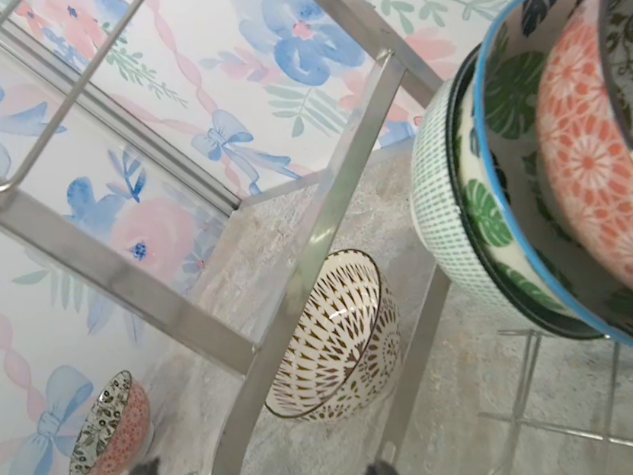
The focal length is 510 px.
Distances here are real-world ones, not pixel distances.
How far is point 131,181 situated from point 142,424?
14.26 inches

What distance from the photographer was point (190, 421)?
1.773 feet

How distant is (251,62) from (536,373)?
1.324ft

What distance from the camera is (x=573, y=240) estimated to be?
0.555 ft

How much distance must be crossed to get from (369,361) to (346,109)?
31.3 centimetres

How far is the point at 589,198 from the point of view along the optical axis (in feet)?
0.491

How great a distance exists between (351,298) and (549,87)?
0.248m

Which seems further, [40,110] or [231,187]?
[231,187]

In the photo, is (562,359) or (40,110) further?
(40,110)

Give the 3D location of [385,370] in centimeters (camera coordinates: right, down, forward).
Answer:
(3.7, 7.2, 31.3)

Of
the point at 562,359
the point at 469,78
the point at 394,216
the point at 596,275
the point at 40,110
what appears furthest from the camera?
the point at 40,110

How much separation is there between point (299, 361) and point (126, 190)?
49.9 centimetres

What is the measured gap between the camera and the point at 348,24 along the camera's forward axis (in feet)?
0.802

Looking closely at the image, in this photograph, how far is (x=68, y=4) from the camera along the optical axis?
58.4 cm

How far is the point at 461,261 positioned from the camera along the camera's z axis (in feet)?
0.618

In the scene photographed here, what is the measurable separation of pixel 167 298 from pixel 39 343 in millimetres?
609

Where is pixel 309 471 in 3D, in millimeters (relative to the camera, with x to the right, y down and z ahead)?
(-8, 151, 370)

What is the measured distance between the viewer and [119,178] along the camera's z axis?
0.762m

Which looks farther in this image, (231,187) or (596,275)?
(231,187)

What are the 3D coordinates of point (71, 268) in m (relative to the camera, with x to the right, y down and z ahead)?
(-0.081, 0.009, 0.161)

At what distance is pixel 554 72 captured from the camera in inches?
6.18

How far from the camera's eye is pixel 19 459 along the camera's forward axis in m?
0.651

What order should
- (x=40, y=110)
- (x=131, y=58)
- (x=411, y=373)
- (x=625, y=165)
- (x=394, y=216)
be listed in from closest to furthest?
1. (x=625, y=165)
2. (x=411, y=373)
3. (x=394, y=216)
4. (x=131, y=58)
5. (x=40, y=110)
